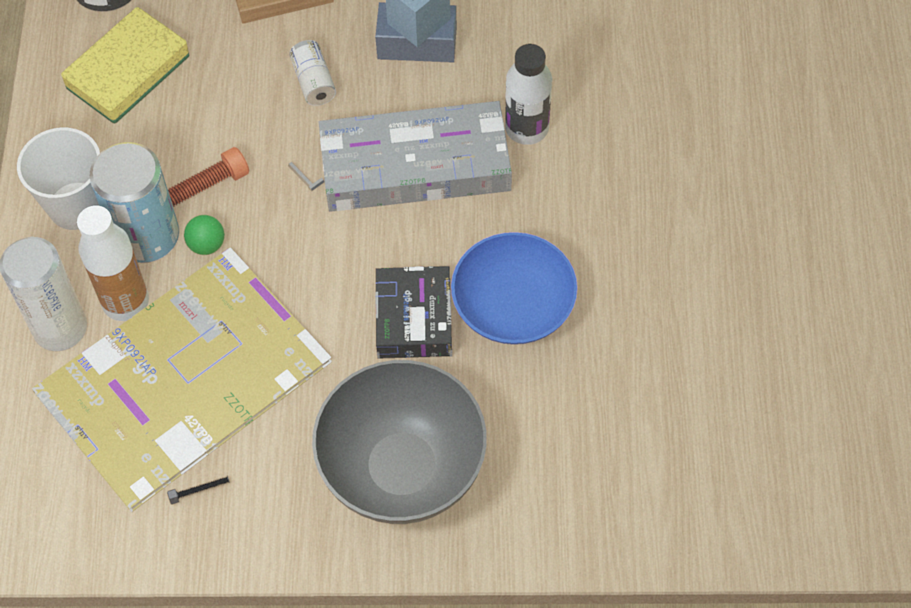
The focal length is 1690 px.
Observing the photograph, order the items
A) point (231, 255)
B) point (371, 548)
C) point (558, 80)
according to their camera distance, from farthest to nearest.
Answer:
1. point (558, 80)
2. point (231, 255)
3. point (371, 548)

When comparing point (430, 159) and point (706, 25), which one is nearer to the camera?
point (430, 159)

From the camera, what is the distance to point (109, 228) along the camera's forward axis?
1.514 m

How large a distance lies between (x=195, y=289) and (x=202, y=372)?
0.298ft

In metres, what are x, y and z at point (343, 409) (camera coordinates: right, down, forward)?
(-0.103, 0.096, 1.549)

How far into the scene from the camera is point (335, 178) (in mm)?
1667

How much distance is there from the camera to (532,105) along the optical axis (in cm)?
166.4

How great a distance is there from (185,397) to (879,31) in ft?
2.694

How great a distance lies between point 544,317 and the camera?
1625 mm

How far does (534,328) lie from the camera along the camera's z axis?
161.8 centimetres

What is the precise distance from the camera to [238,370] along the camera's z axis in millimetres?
1597

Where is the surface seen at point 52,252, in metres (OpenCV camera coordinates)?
(-0.362, -0.046, 1.517)

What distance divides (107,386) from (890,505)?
28.84 inches

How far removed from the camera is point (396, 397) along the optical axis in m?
1.568

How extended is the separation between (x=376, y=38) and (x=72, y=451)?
1.718ft

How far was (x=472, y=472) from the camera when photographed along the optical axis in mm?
1513

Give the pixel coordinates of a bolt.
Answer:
[178, 495]

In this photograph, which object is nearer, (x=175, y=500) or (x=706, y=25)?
(x=175, y=500)

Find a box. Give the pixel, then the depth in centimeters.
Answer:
(415,156), 167.8 centimeters
